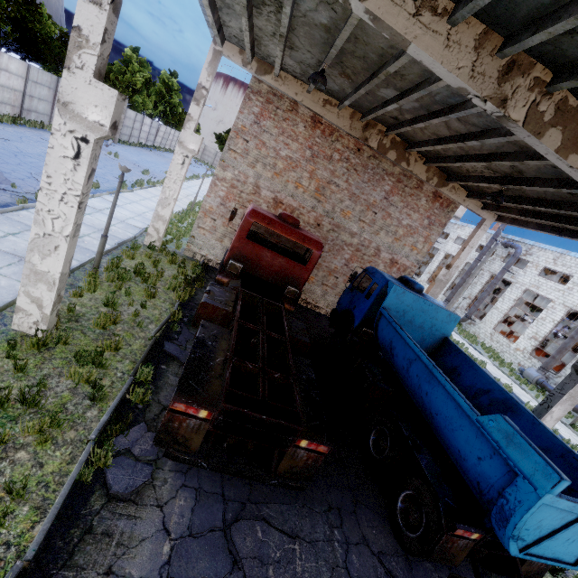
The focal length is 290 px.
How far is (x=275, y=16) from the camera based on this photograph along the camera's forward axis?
7059mm

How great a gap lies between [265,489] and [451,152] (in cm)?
1148

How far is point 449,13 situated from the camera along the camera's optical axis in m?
4.42

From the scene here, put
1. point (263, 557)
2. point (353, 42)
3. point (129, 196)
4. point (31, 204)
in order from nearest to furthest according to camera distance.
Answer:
point (263, 557) → point (353, 42) → point (31, 204) → point (129, 196)

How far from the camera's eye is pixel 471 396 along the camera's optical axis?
794 centimetres

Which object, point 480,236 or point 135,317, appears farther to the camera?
point 480,236

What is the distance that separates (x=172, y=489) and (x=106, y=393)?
2.21 m

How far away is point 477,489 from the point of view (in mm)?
5109

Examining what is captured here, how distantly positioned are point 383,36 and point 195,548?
9620 millimetres

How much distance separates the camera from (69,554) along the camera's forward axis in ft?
11.3

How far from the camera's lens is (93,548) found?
3578 millimetres

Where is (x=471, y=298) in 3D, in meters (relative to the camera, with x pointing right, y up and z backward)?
(21.67, -1.12, -34.25)

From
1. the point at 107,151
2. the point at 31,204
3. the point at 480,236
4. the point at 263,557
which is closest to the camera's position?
the point at 263,557

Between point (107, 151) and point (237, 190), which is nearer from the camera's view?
point (237, 190)

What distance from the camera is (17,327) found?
5.72 metres

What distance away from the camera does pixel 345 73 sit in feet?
27.6

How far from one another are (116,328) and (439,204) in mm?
13783

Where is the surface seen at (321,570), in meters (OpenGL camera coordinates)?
(0.51, -4.44, -4.56)

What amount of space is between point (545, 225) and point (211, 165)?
66437 millimetres

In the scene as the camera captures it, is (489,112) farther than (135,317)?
No

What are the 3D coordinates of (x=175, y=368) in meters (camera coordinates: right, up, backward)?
(-2.69, -1.88, -6.86)

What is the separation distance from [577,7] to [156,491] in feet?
28.2

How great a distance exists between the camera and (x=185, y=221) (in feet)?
58.9
